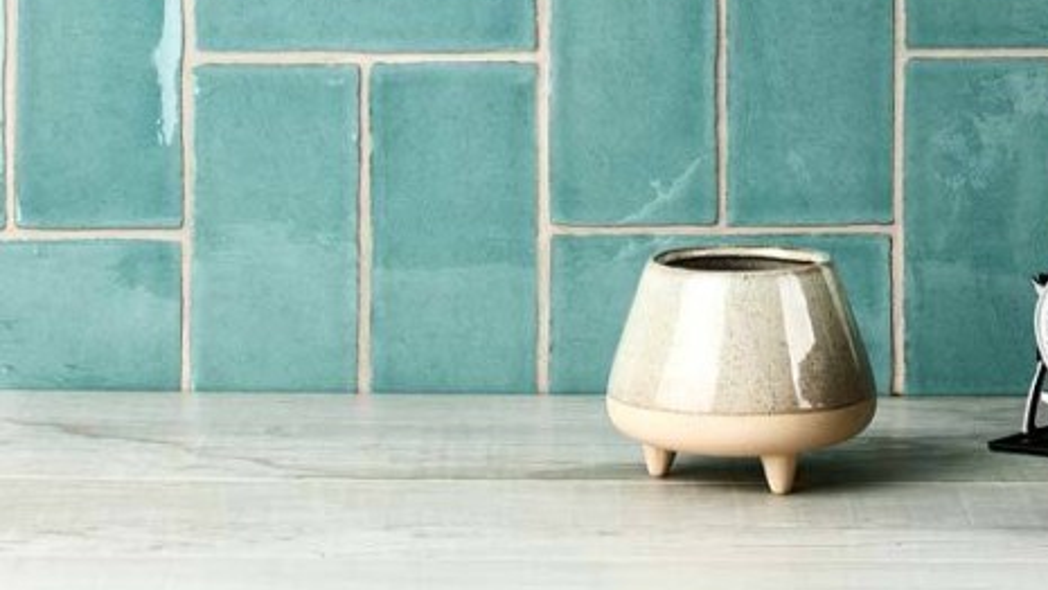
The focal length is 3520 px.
From the camera, how far is the ceramic pot located at (740,359) (meters)? Use a full sentence.

As far as I can tell, the ceramic pot located at (740,359) is 1.34 metres from the camera.

What is the distance between the camera and point (767,219) (meters)? Tell me briefly.

Point (767,219) sits 1.52 metres from the camera.

Next, the distance between the ceramic pot located at (740,359) and the rectangular wall tile located at (981,217). In meters, please. Use a full sentence.

The direct distance between the ceramic pot located at (740,359) and the rectangular wall tile located at (981,217) works out to 0.21 metres.

For this image, is the rectangular wall tile located at (981,217) less than 3.1 metres away from the camera?

Yep.

What's the range from the camera to point (943,183) (meters)? Tell me briefly.

Along the camera's viewing axis, point (943,183) is 1.52 metres out.

Camera distance of point (589,453) (meters)? Tell me briefly.

The scene depth at point (589,453) is 1.42 metres.

